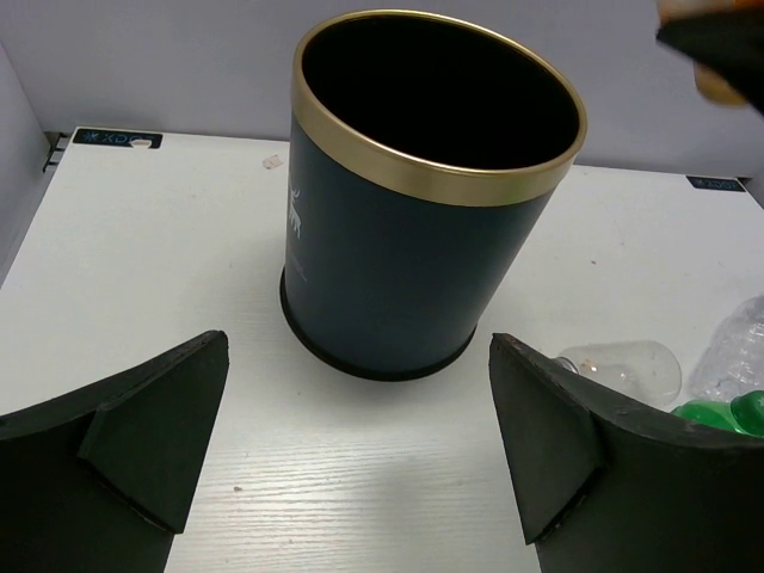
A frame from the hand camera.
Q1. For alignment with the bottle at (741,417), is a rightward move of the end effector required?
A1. Yes

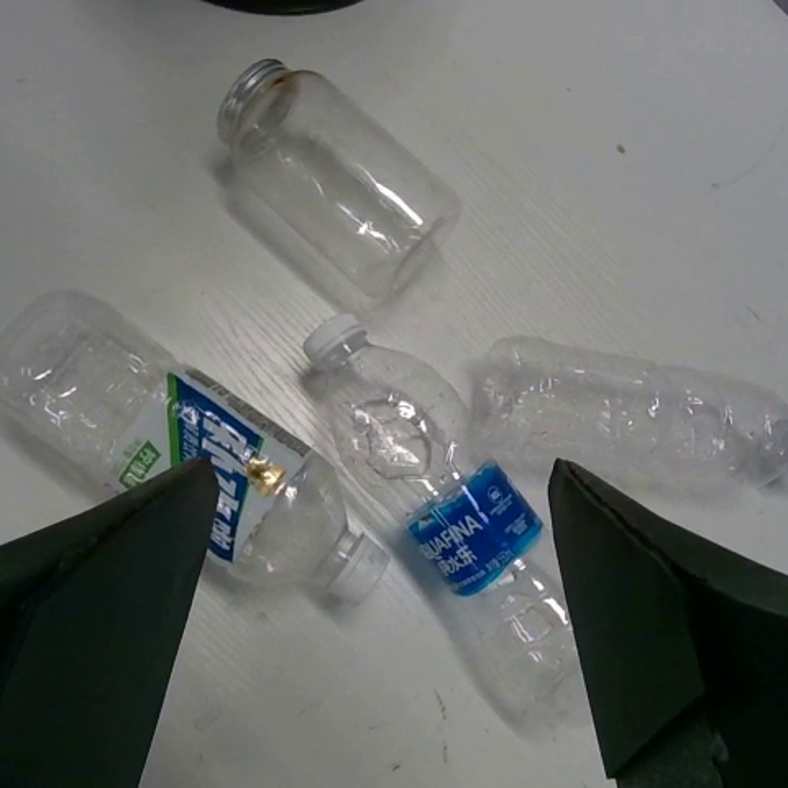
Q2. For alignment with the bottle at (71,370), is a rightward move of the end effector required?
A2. No

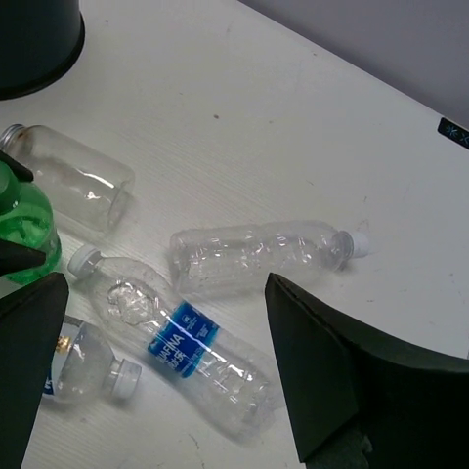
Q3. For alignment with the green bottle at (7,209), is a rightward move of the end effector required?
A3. No

